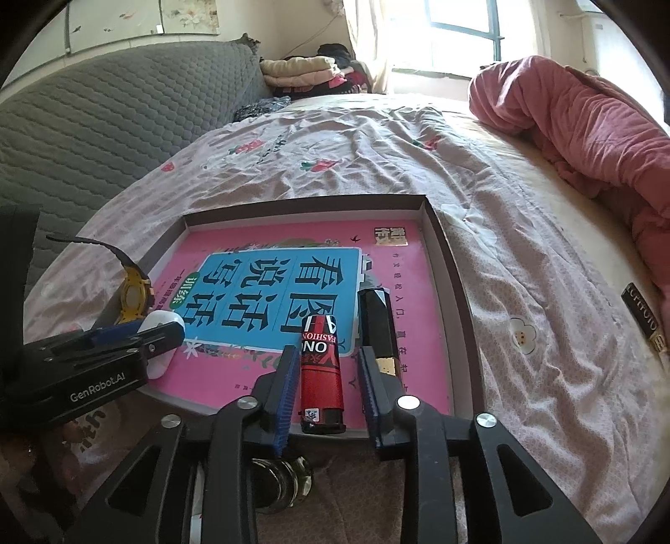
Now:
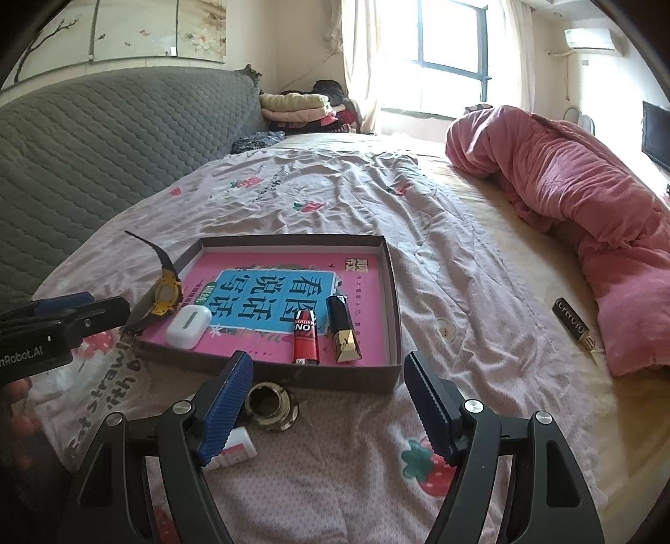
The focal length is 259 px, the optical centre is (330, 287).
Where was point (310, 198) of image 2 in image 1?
[321, 156]
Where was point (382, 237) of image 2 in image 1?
[423, 197]
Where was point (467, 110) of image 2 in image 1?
[482, 69]
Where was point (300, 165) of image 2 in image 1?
[308, 123]
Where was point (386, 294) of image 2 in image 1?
[437, 280]
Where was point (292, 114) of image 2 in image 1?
[297, 78]
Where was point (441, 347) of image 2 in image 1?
[518, 363]
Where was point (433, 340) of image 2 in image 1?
[509, 352]
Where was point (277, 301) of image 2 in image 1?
[278, 298]
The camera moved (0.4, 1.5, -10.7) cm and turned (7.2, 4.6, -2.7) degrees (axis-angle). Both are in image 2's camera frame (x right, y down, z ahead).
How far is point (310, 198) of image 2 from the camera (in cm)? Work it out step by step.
In image 1: (321, 156)
Lens distortion: too large to triangulate
Depth ≈ 57.7 cm
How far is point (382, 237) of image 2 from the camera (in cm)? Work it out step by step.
In image 1: (423, 197)
Lens distortion: too large to triangulate
Depth ≈ 37.1 cm
